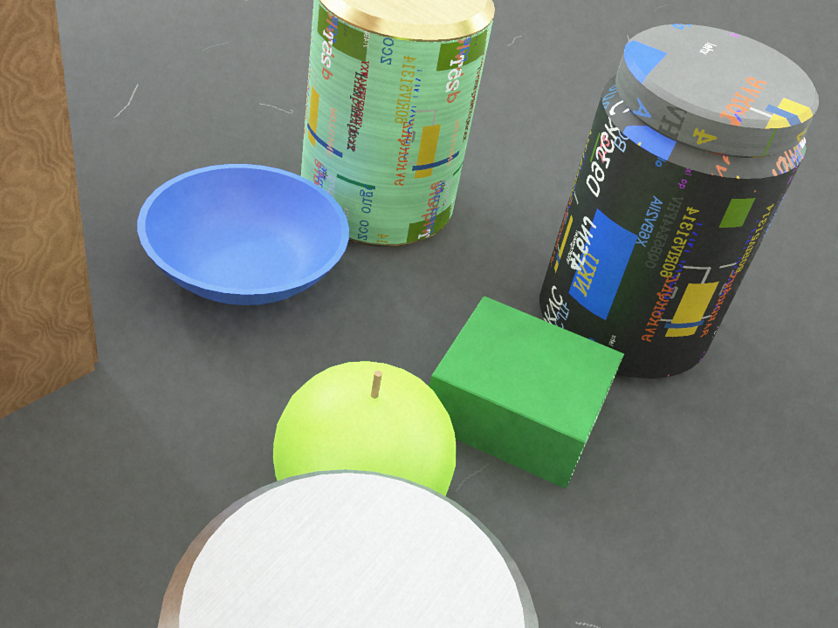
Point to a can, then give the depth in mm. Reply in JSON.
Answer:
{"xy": [393, 110], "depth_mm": 385}

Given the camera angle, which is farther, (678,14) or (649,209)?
(678,14)

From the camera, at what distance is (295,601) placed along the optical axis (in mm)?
183

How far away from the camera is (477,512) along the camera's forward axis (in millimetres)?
339

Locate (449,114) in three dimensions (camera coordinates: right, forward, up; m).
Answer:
(0.012, 0.396, 0.083)

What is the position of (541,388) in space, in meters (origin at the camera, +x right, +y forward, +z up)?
(0.045, 0.349, -0.027)

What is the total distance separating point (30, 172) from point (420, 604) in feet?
0.607

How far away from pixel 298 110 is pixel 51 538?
27.9 centimetres

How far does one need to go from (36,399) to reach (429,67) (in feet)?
0.634

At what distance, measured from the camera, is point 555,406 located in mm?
344

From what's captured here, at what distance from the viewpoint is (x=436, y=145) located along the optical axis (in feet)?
1.325

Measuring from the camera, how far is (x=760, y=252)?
47.9 cm

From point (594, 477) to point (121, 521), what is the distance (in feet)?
0.555

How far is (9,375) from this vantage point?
33.0 cm

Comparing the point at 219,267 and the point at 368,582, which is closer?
the point at 368,582

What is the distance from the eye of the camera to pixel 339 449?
28.8 centimetres

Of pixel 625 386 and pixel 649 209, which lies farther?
pixel 625 386

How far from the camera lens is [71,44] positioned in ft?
1.731

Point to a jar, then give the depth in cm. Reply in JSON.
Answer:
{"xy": [676, 193], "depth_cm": 33.2}
